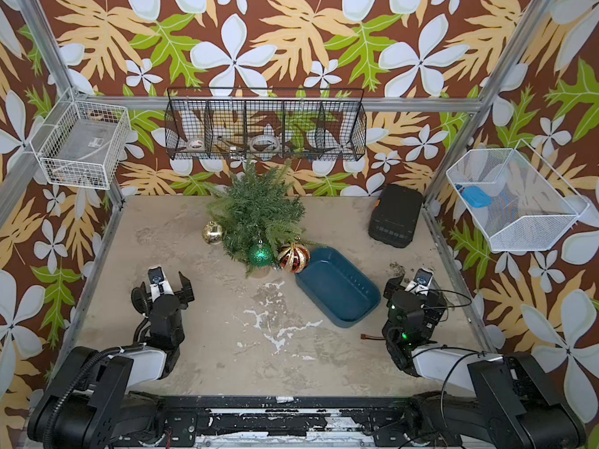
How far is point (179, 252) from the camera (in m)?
1.082
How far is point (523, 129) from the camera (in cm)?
83.2
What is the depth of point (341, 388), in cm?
82.2
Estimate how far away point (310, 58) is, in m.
0.870
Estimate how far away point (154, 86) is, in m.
0.929
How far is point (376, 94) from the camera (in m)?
0.948
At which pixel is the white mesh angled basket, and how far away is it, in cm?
(531, 206), 79.5 cm
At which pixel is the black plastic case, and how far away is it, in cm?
(395, 212), 115.0 cm
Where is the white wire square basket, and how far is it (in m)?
(83, 143), 0.875 m
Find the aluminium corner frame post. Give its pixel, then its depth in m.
(14, 176), 0.707 m
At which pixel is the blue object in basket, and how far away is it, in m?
(475, 196), 0.877 m
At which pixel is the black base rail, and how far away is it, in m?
(186, 421), 0.763 m
